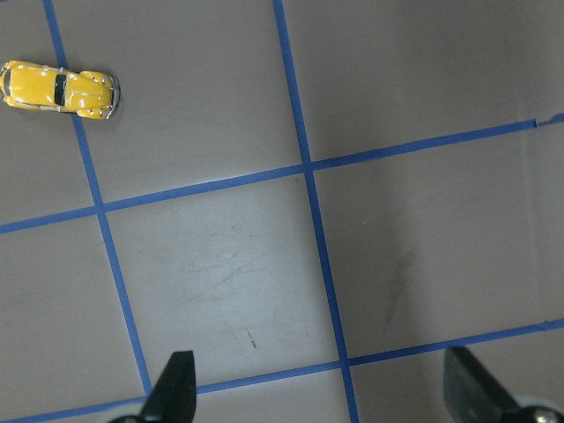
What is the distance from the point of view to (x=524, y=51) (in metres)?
0.437

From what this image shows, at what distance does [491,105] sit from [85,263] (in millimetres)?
491

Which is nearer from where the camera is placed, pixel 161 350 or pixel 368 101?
pixel 368 101

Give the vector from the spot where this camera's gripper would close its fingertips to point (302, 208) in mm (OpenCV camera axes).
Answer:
(8, -63, 303)

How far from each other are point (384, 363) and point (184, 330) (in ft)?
0.797

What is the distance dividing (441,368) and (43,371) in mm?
483

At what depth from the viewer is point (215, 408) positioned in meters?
0.502

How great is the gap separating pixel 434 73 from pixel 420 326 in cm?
28.8

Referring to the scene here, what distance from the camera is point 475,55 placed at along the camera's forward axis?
0.438 meters

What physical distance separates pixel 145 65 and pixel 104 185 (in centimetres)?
14.0

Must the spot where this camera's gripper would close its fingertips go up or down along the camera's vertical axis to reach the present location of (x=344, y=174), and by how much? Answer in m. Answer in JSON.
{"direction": "up", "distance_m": 0.101}

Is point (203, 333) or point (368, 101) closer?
point (368, 101)

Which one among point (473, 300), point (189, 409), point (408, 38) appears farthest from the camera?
point (473, 300)

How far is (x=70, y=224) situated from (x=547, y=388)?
0.601 metres

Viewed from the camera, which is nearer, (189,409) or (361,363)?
(189,409)

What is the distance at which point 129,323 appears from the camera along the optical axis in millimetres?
486

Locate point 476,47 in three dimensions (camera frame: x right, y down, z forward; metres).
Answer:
(0.205, -0.178, 0.436)

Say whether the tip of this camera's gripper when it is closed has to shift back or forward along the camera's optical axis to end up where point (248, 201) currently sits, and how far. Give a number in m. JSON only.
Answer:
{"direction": "forward", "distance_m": 0.302}

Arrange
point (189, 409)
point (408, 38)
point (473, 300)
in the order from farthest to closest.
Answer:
point (473, 300) → point (408, 38) → point (189, 409)

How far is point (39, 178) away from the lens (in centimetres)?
46.1

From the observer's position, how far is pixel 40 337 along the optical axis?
489mm

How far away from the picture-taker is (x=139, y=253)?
18.60 inches

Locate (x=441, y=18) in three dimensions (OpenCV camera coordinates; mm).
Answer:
(166, -206, 432)

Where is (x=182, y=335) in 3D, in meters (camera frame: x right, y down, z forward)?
(-0.121, 0.146, 0.488)

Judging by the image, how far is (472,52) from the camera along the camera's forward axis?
43.7 cm

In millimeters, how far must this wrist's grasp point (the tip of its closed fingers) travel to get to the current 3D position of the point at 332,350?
349

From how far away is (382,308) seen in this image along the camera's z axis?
1.579 feet
